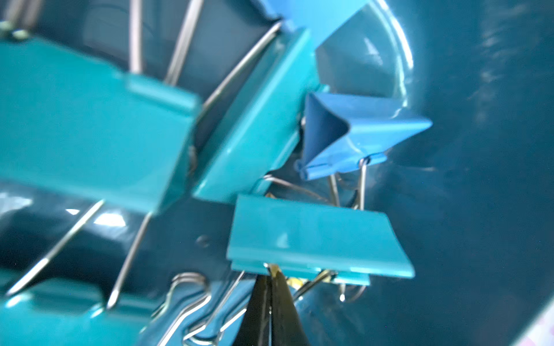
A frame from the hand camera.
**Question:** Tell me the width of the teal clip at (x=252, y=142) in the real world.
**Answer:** 2.7 cm

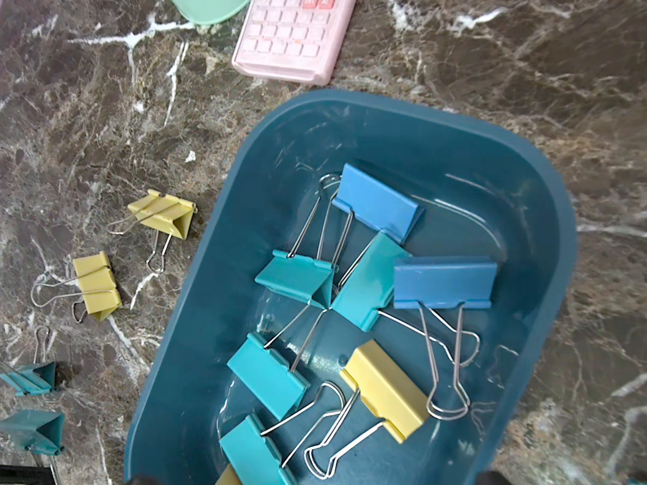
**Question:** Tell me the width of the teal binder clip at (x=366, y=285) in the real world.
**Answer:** 2.9 cm

